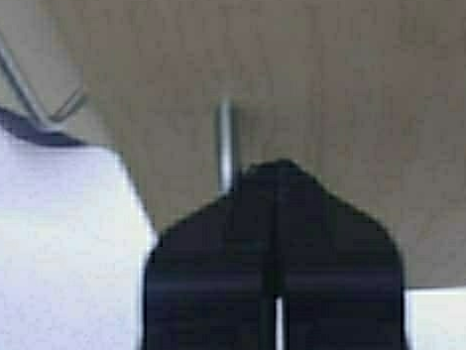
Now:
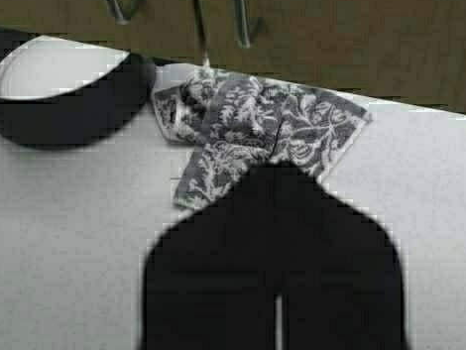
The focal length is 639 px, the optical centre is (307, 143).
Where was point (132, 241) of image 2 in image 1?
[144, 247]
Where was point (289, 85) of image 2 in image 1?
hidden
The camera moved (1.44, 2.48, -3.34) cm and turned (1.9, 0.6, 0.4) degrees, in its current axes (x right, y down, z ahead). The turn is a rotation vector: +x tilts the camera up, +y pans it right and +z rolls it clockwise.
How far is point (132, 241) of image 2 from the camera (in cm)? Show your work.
Same point in image 1: (144, 247)
Lens distortion: small
Corrected for the turn = (144, 247) rotated by (-1.9, -0.6, -0.4) degrees = (137, 270)
Disparity in y = 270 − 241 = 29 px
Pixels from centre = 270 − 143 = 127 px
Depth = (focal length × move down − pixels from centre × move ahead) / disparity = (639 × 2.48 − 127 × (-3.34)) / 29 = (1584.72 − (-424.18)) / 29 = 2008.9 / 29 = 69.3 cm
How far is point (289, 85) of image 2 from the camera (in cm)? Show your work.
Same point in image 1: hidden, so can't triangulate
Depth ≈ 78.7 cm
